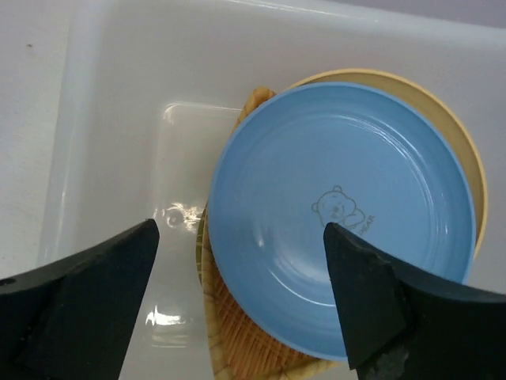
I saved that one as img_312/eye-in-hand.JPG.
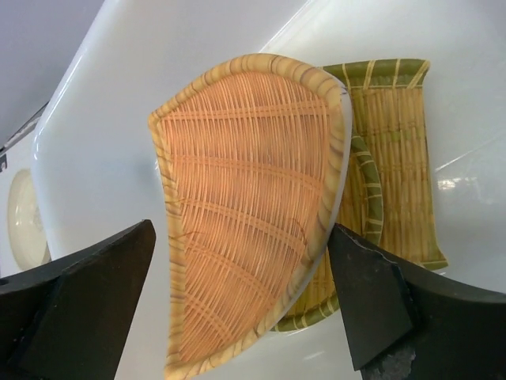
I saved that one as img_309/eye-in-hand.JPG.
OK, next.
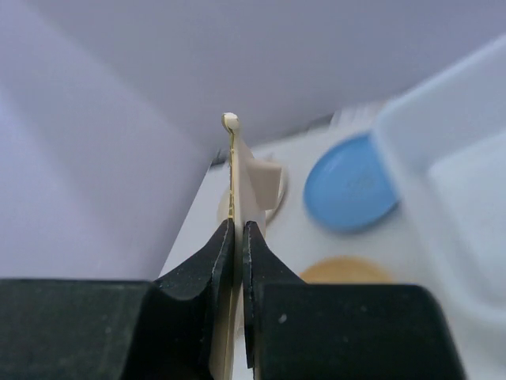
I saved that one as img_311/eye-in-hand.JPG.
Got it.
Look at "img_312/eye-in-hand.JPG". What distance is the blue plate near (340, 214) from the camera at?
around 23.1 centimeters
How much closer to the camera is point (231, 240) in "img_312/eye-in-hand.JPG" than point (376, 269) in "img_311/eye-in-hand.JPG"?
21.5 centimeters
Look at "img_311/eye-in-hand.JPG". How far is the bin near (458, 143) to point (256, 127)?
around 54.2 centimeters
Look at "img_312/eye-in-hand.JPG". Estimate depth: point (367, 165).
around 23.7 centimeters
